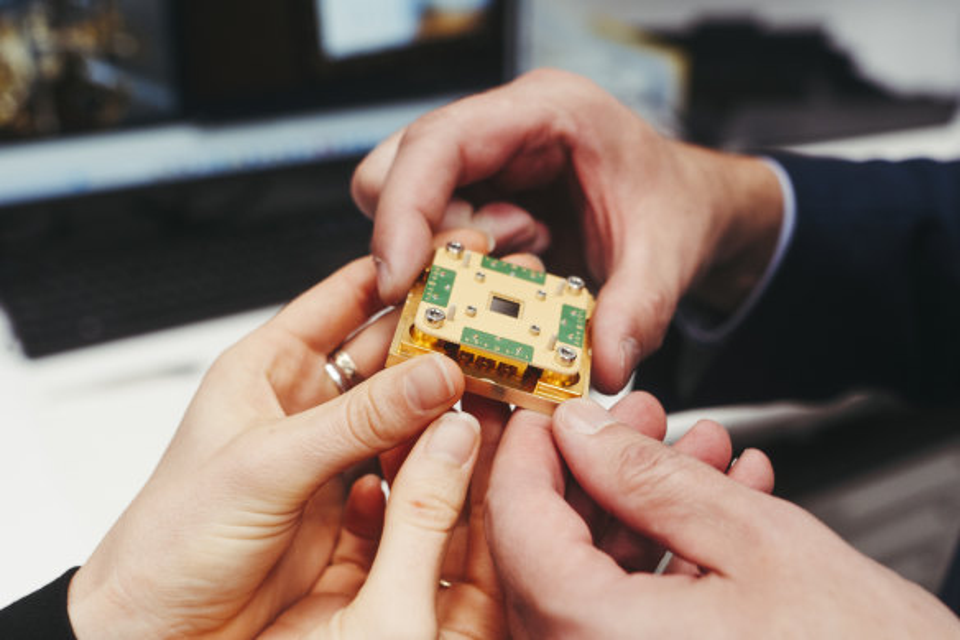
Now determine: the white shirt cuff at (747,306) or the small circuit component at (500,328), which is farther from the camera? The white shirt cuff
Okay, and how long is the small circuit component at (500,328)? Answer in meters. 0.046 meters
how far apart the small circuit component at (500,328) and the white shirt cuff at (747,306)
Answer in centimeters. 14.3 centimeters
